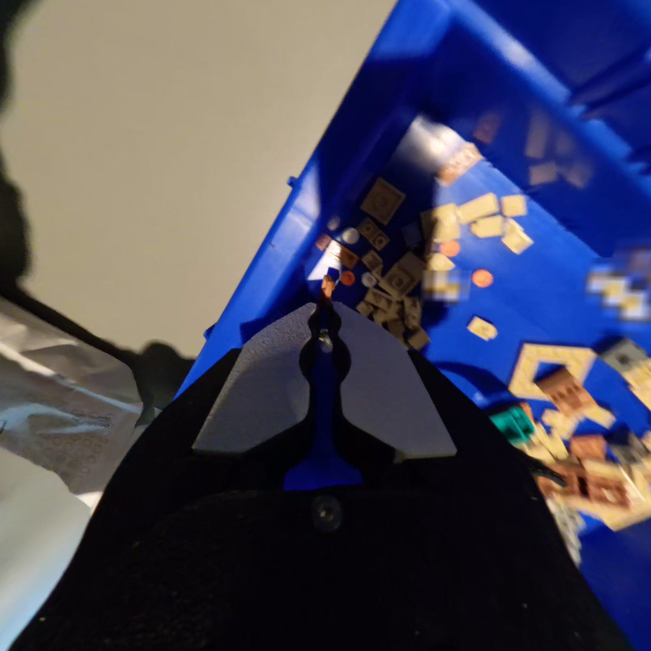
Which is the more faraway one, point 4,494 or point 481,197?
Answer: point 4,494
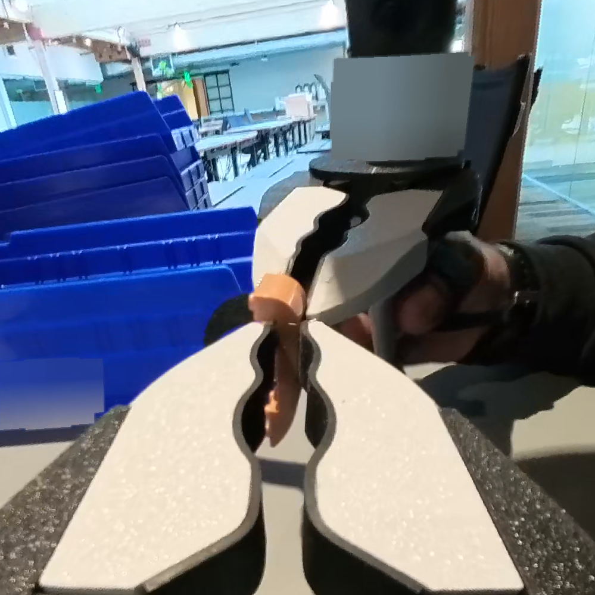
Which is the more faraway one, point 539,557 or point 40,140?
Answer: point 40,140
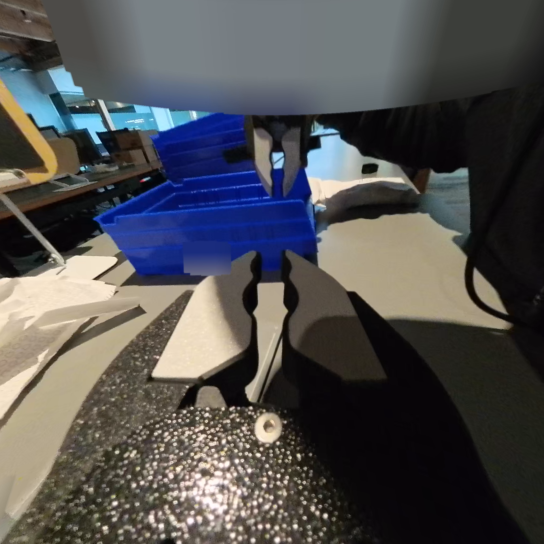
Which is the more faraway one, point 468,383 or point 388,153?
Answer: point 388,153
